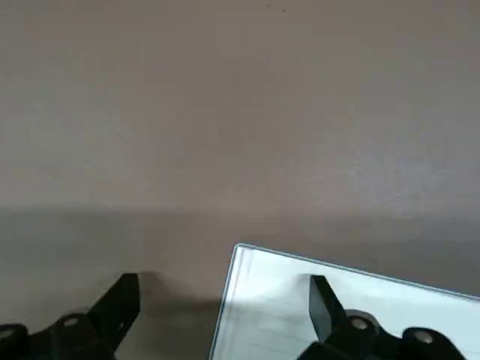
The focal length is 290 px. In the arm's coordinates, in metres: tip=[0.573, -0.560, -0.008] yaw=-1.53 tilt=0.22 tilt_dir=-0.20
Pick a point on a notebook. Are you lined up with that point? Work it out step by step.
Notebook: pixel (285, 300)
Spot straight below the gripper: (225, 278)
Gap right in the image ≈ 0.030 m
Gap up in the image ≈ -0.008 m
Image right, in the arm's axes = (cos(yaw), sin(yaw)) = (cos(-1.53), sin(-1.53)) = (0.041, -0.999)
Image up, in the arm's axes = (-sin(yaw), cos(yaw)) = (0.999, 0.041)
Move = gap right * image right + gap up * image up = 0.030 * (0.041, -0.999) + (-0.008) * (0.999, 0.041) = (-0.007, -0.030) m
New position = tip + move = (0.573, -0.560) + (-0.007, -0.030) = (0.566, -0.590) m
Distance to move = sqrt((-0.007)^2 + (-0.030)^2) = 0.031 m
Lined up (within 0.02 m)? 0.031 >= 0.02, so no
